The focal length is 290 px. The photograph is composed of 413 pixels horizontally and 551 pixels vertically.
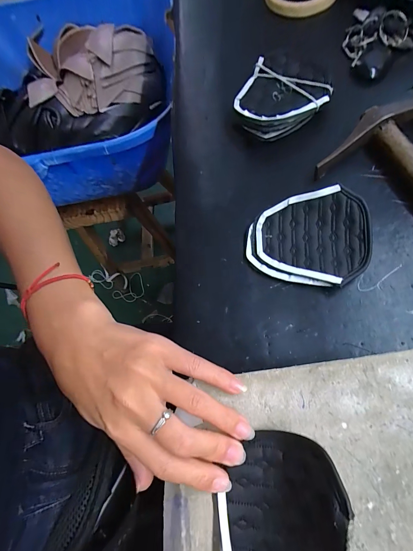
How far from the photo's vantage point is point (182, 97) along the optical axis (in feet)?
1.234

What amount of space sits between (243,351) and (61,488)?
21.4cm

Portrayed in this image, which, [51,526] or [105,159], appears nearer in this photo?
[51,526]

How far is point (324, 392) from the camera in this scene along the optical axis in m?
0.186

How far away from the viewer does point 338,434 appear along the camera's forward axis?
174 mm

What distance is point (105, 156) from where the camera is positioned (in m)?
0.487

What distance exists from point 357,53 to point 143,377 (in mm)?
395

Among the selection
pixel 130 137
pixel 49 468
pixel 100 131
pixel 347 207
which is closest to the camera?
pixel 347 207

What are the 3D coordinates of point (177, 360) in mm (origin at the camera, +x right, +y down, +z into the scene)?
(-19, 59, 191)

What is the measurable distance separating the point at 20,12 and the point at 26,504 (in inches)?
43.89

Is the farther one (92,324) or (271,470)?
(92,324)

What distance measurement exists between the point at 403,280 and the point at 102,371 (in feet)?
0.799

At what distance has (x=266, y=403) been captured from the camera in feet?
0.629

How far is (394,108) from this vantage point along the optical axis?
26.5 cm

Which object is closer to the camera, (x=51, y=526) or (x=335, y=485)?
(x=335, y=485)

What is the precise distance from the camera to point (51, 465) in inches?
10.61

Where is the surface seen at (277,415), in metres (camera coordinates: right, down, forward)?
(0.050, 0.099, 0.187)

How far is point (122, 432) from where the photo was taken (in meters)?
0.171

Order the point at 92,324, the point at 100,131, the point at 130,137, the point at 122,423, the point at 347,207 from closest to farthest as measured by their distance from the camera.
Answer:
the point at 122,423 → the point at 92,324 → the point at 347,207 → the point at 130,137 → the point at 100,131

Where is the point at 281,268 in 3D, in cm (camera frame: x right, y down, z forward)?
(6.7, -0.4, 24.8)

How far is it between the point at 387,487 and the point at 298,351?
10.4 cm

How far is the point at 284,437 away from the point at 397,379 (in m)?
0.087

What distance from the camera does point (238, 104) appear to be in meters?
0.308
